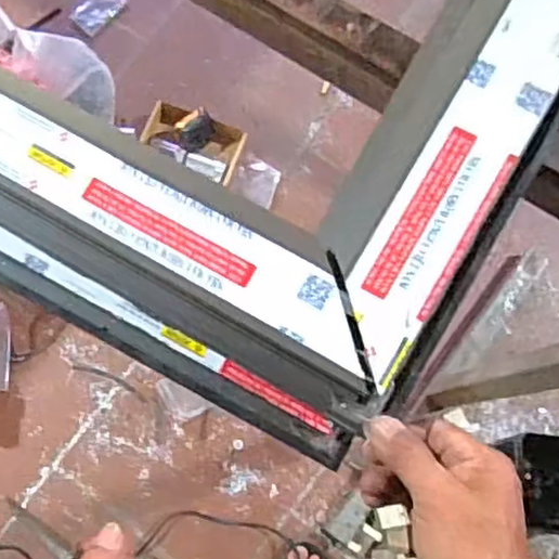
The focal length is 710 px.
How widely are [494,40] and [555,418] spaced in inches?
40.84

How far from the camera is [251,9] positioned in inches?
23.91

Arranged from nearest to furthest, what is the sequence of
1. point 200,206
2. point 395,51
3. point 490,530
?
point 490,530
point 200,206
point 395,51

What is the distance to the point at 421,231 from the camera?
454mm

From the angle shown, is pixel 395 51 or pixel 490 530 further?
pixel 395 51

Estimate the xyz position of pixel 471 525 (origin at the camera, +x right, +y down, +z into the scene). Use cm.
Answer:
(10.3, 13.6, 39.9)

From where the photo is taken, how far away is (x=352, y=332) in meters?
0.436

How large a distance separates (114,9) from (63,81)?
269 millimetres

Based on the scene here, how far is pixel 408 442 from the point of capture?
0.444 meters

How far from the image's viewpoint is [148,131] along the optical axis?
1.427m

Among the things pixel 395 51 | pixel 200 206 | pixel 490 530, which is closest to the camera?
pixel 490 530

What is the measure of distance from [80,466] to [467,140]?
3.400 ft

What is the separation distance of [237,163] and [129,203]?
3.281 feet

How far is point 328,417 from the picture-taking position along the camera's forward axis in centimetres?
46.7

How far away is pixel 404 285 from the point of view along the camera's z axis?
1.458 feet

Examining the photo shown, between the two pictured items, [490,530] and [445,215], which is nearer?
[490,530]

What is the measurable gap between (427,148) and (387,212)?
48mm

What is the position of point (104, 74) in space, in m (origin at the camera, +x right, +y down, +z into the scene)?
(-0.357, -0.412, 1.425)

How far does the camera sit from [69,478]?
4.155ft

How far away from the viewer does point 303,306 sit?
0.437m

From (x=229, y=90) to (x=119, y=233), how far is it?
1094 mm

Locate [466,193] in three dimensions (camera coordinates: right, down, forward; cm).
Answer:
(11.0, -5.0, 46.2)
